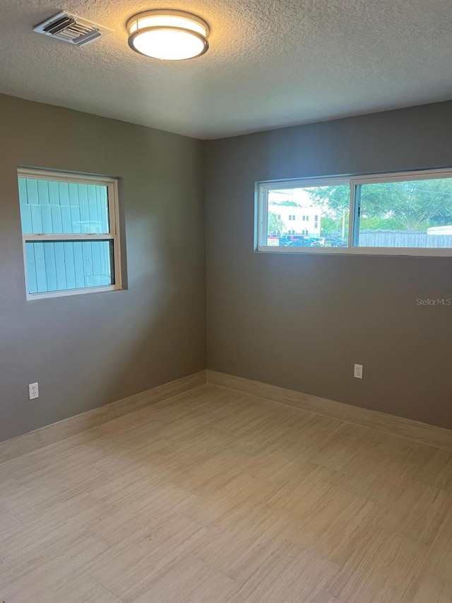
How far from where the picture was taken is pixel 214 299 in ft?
14.6

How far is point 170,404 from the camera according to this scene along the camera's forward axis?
13.2ft

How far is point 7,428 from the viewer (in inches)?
117

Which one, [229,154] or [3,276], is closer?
[3,276]

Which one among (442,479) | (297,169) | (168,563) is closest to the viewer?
(168,563)

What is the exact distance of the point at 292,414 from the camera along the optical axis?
149 inches

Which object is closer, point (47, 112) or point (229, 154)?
point (47, 112)

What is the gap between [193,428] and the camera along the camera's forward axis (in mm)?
3516

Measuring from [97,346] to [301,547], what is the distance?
7.10ft

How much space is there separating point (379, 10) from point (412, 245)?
1852 millimetres

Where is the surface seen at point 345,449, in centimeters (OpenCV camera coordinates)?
(88, 109, 316)

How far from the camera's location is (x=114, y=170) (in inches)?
137

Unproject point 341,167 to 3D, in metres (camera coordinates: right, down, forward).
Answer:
(0.93, -1.07, 3.43)

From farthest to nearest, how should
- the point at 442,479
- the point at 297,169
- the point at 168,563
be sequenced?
1. the point at 297,169
2. the point at 442,479
3. the point at 168,563

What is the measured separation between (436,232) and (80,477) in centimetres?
299

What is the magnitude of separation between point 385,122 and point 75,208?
246 cm

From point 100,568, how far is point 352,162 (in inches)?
124

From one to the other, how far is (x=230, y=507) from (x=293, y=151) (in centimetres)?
282

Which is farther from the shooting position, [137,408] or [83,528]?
[137,408]

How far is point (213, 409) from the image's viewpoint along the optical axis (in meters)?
3.90

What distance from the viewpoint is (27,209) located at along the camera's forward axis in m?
3.06

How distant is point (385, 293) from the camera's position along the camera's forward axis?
131 inches

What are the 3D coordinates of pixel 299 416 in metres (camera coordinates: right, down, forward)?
(0.64, 1.01, 3.74)
